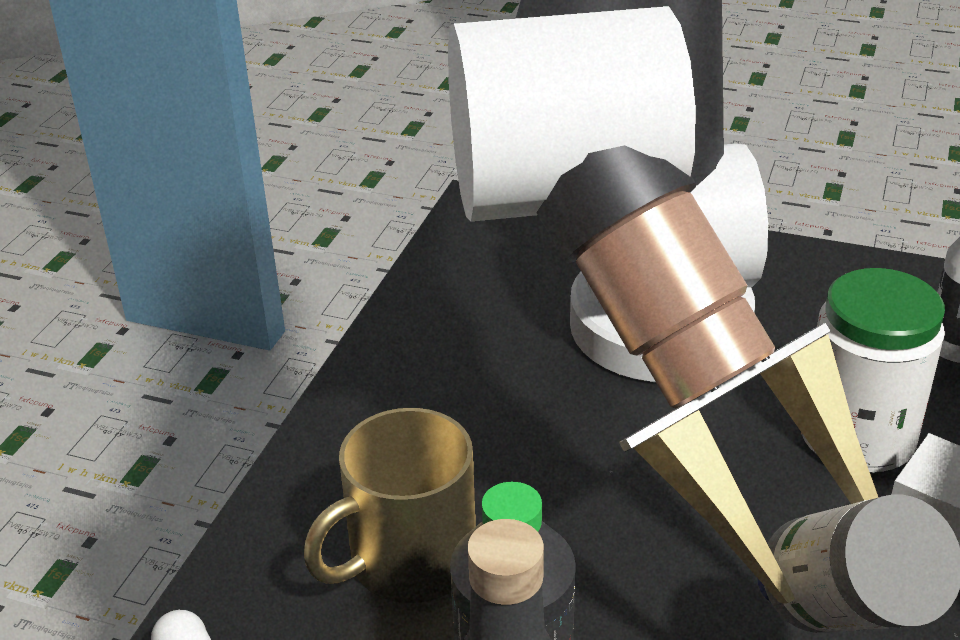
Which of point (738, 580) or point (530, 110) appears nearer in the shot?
point (530, 110)

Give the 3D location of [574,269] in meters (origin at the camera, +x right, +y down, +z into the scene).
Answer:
(0.078, -0.042, 1.059)

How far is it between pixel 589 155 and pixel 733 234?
26.8cm

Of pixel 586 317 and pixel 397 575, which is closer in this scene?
pixel 397 575

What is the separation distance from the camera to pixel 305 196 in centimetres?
270.6

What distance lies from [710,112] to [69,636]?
1.302 meters

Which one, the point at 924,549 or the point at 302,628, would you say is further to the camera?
the point at 302,628

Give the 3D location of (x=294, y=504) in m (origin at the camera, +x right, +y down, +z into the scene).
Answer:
(-0.123, 0.123, 0.850)

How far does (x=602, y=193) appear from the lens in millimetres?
648

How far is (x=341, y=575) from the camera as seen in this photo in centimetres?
76.5

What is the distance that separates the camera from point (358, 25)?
3392 millimetres

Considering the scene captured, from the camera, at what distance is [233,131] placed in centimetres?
201.6

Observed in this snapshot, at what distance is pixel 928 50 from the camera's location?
3.189 meters

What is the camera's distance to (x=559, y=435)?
898 millimetres

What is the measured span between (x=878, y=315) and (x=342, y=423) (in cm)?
37.4

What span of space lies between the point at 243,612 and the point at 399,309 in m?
0.317

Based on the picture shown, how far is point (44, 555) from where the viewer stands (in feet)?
6.254
